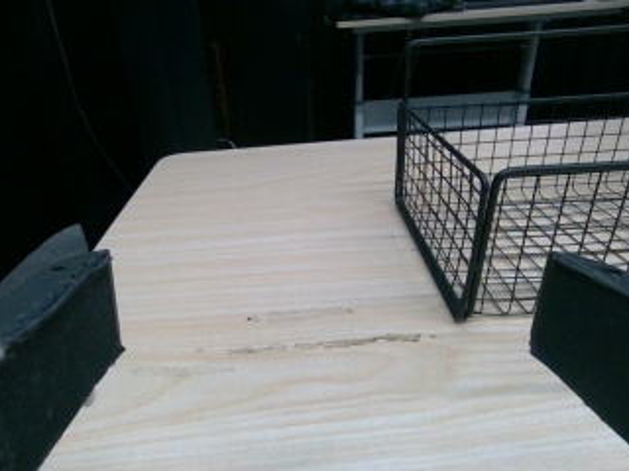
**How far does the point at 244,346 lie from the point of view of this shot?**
0.212 m

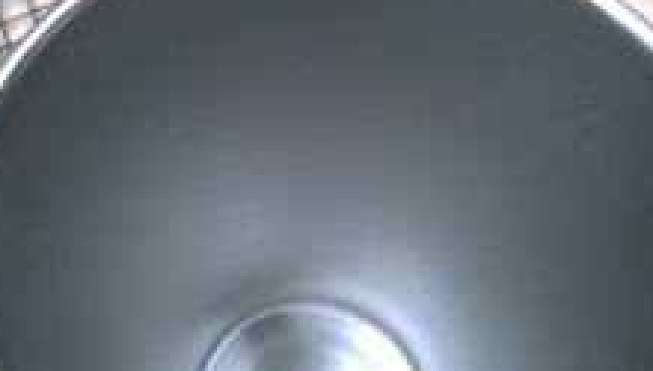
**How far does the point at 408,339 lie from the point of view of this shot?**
0.123 m

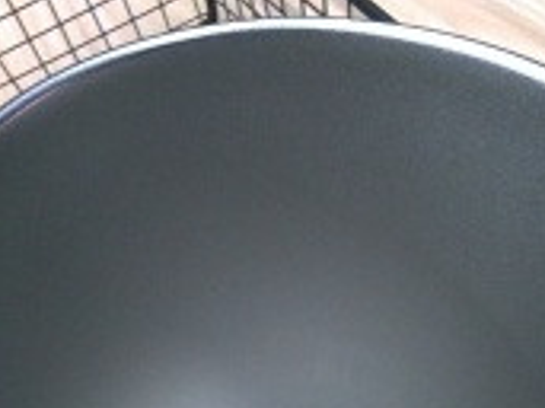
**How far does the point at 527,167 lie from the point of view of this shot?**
0.093 m

